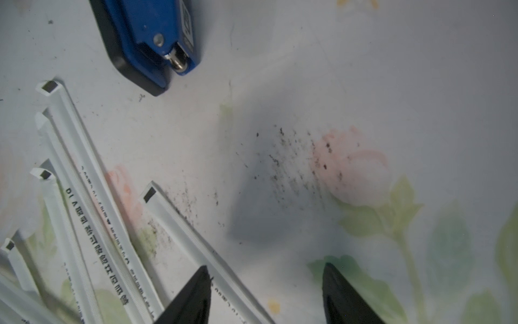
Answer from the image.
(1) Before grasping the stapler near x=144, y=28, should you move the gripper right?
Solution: no
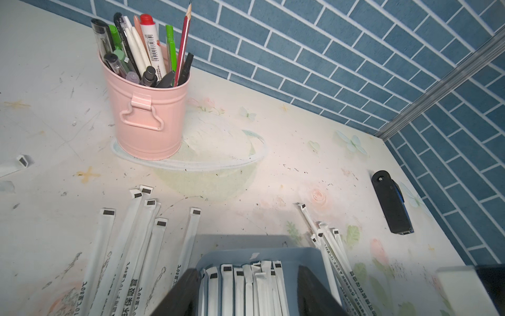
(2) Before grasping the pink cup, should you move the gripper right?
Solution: no
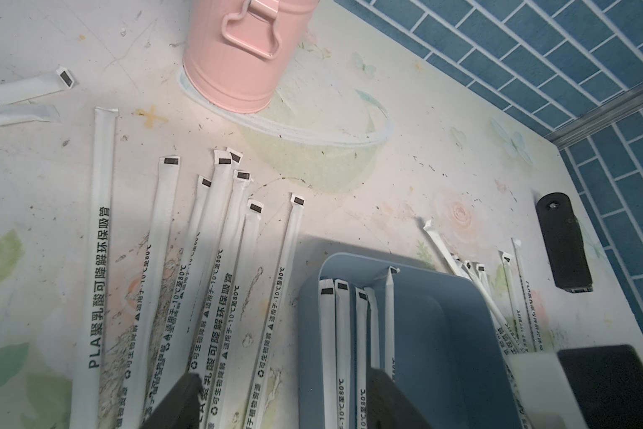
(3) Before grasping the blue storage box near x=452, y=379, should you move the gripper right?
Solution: yes
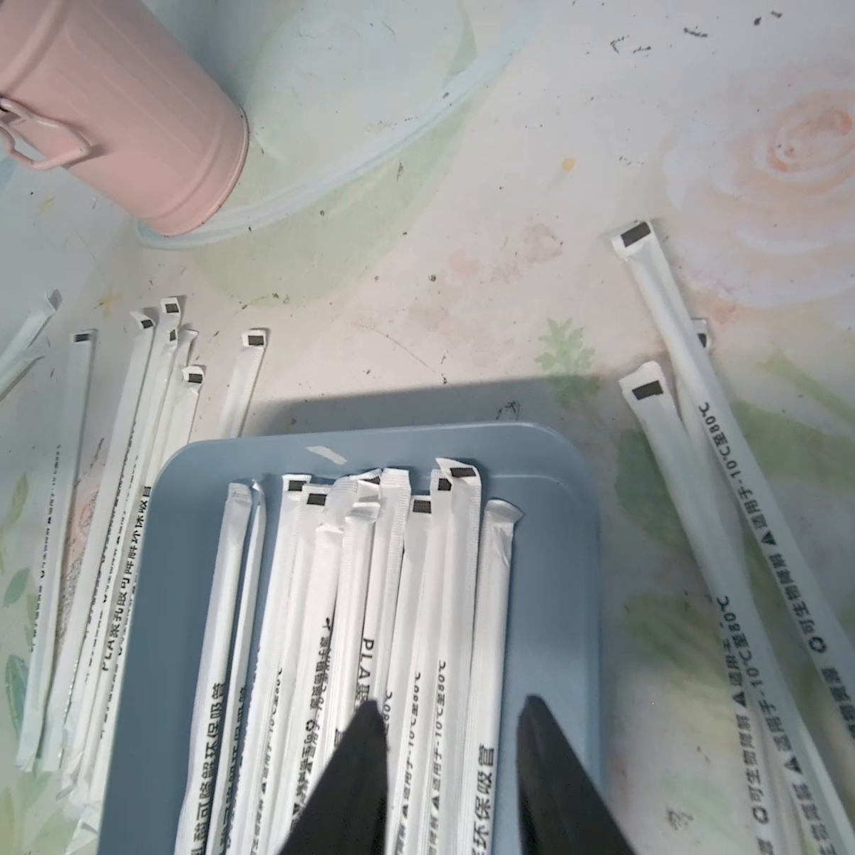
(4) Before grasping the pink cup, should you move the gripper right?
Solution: no
